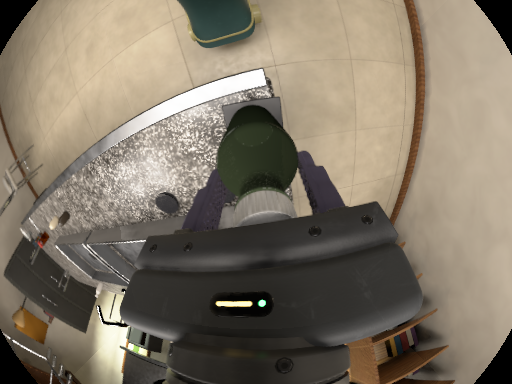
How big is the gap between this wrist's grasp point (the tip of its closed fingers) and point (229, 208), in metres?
0.34

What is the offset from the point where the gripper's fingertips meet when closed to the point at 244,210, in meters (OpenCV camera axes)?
(-0.009, 0.028, -0.075)

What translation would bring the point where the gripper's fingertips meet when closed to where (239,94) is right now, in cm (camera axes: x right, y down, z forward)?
(-3.7, -17.7, 16.3)

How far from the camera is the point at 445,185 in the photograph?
37.27 inches

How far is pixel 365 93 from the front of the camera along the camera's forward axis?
41.82 inches

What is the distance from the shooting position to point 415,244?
147.9 centimetres

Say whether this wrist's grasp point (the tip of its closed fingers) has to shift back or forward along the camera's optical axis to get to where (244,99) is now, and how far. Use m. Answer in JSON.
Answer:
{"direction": "forward", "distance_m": 0.170}

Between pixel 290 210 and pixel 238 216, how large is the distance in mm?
23

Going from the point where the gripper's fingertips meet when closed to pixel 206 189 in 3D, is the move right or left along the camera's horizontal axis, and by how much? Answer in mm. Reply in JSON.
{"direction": "left", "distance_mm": 40}

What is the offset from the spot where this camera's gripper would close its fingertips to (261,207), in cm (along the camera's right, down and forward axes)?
(-0.2, 2.6, -7.9)

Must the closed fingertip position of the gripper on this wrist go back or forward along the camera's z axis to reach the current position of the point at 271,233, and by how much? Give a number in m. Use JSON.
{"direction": "back", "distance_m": 0.089}

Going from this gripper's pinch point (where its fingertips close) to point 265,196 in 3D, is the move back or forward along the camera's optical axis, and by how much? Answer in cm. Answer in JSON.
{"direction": "back", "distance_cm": 7.3}

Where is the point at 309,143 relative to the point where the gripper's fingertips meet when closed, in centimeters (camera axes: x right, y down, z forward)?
(43.5, -37.8, 120.2)

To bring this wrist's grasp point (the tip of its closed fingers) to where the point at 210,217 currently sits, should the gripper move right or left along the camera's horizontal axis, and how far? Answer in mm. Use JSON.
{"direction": "left", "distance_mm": 33}

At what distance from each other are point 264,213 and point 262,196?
1.1 cm

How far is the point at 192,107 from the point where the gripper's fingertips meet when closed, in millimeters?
265

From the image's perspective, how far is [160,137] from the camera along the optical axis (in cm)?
36.0

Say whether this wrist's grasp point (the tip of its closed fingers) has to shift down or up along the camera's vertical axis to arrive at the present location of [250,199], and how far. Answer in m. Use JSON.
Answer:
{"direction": "down", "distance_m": 0.023}

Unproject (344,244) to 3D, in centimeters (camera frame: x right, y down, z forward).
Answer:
(2.9, 1.7, 5.0)

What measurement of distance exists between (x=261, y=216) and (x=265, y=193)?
0.043ft
